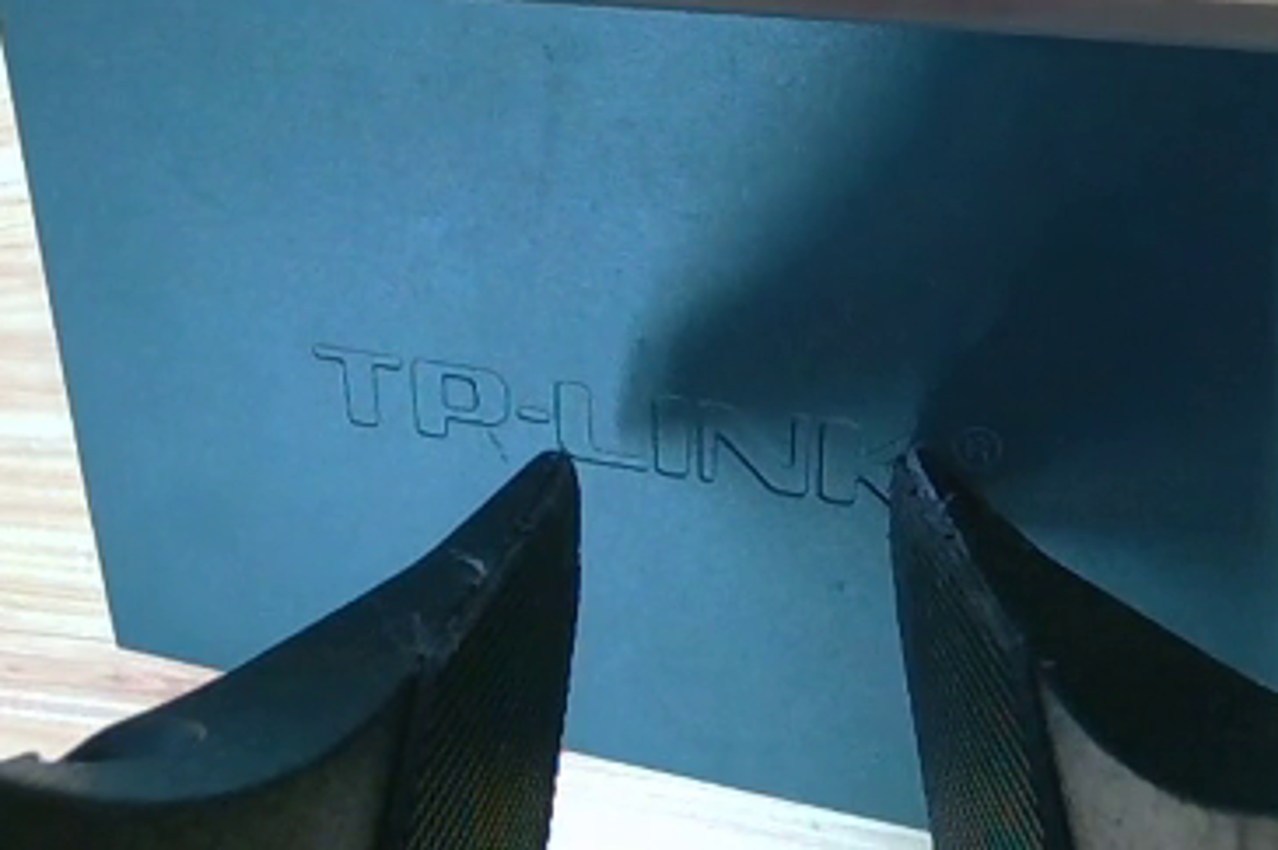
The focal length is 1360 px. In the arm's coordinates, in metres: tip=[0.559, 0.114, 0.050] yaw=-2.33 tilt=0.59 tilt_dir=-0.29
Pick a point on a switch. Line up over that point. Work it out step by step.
Switch: at (695, 232)
Going straight down, the gripper lands at: (751, 459)
Error right in the image ~ -0.006 m
Error up in the image ~ 0.026 m
Image right, in the arm's axes = (cos(yaw), sin(yaw)) = (cos(-2.33), sin(-2.33)) = (-0.688, -0.725)
Image up, in the arm's axes = (-sin(yaw), cos(yaw)) = (0.725, -0.688)
Move = error right * image right + error up * image up = -0.006 * (-0.688, -0.725) + 0.026 * (0.725, -0.688) = (0.023, -0.014) m
New position = tip + move = (0.559, 0.114) + (0.023, -0.014) = (0.582, 0.100) m
Length of the move = sqrt(0.023**2 + (-0.014)**2) = 0.027 m
Lined up before the move (within 0.02 m)? 0.027 >= 0.02, so no
